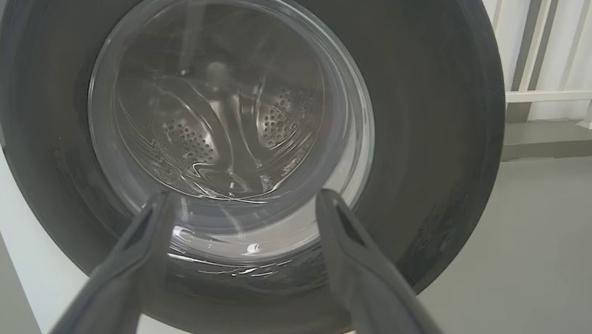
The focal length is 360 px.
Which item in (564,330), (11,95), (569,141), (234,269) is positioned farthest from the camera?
(569,141)

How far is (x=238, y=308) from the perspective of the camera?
428mm

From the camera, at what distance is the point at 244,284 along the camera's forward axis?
43.8cm

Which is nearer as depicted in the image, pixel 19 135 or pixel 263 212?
pixel 19 135

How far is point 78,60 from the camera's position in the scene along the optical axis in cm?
33.1

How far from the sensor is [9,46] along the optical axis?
11.57 inches

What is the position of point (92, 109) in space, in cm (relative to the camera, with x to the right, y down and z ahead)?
(-23.0, -6.4, 37.2)

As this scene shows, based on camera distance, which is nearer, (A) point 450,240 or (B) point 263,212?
(A) point 450,240

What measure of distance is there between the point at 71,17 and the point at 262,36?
0.629ft

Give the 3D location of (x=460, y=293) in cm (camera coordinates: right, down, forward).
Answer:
(35.4, 27.2, 84.0)

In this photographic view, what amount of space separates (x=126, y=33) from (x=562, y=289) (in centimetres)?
100.1

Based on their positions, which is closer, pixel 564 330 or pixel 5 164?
pixel 5 164

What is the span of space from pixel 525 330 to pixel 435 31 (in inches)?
28.08

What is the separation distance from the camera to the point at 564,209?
3.787 feet

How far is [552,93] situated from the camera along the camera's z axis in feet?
4.693

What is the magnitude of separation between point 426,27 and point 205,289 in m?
0.366

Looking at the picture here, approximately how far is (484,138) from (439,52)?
0.078 m

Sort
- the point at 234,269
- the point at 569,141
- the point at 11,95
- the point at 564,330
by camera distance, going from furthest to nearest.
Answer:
the point at 569,141, the point at 564,330, the point at 234,269, the point at 11,95

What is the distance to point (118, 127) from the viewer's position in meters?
0.401

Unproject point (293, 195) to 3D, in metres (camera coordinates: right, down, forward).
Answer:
(-0.005, 0.038, 0.490)

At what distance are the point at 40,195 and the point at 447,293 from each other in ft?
2.651

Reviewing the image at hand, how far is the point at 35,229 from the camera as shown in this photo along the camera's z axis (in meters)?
0.420

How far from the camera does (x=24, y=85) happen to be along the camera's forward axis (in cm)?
31.7
